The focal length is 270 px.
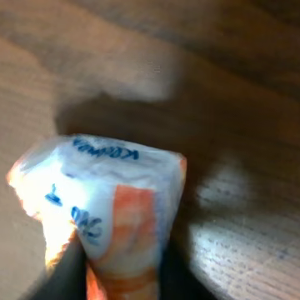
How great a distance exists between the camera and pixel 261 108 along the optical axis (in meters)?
0.071

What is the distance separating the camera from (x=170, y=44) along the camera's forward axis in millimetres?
71

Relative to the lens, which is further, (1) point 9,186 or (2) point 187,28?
(1) point 9,186

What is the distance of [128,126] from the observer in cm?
8.4

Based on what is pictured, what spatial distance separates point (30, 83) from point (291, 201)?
8.8 centimetres

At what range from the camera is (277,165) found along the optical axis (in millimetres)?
76

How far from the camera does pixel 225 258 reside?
0.311 ft

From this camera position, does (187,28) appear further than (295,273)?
No

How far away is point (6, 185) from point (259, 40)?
0.110 m

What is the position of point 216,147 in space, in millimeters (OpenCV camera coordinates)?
(18, -1, 79)

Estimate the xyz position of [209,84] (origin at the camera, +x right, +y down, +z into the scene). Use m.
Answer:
(0.015, -0.017, 0.072)

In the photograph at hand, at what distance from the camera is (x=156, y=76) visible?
7.5cm

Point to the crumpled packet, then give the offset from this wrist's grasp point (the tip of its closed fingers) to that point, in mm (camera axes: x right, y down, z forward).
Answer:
(101,200), offset (1, -22, -27)

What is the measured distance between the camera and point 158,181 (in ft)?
0.232

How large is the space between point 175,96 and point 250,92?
19 mm

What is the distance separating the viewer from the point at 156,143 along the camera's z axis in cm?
8.4

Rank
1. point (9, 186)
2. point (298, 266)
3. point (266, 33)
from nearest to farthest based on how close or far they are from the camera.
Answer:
1. point (266, 33)
2. point (298, 266)
3. point (9, 186)

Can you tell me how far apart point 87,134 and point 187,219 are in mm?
44
